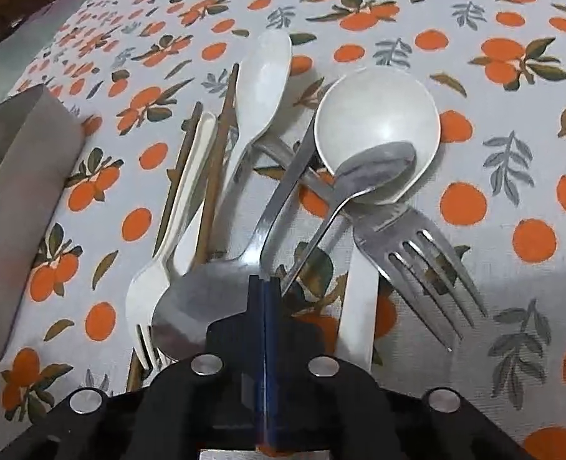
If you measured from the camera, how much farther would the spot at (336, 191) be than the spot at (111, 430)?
3.3 inches
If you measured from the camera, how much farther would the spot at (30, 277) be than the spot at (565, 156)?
2.8 inches
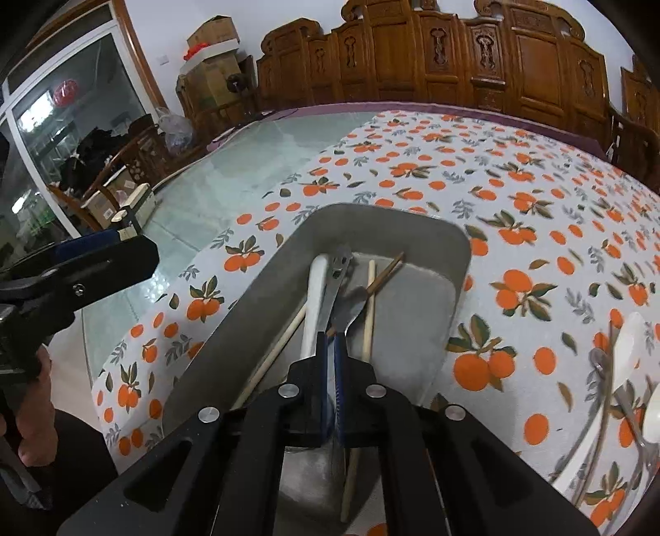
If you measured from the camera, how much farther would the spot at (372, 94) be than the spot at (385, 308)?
33.7 inches
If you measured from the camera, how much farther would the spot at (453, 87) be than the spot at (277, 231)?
19.5 inches
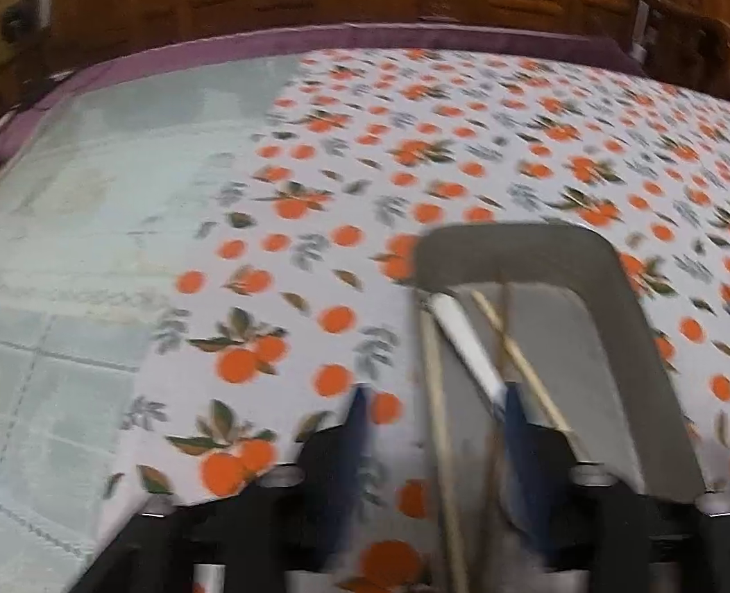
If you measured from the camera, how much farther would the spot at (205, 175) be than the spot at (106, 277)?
2.8 inches
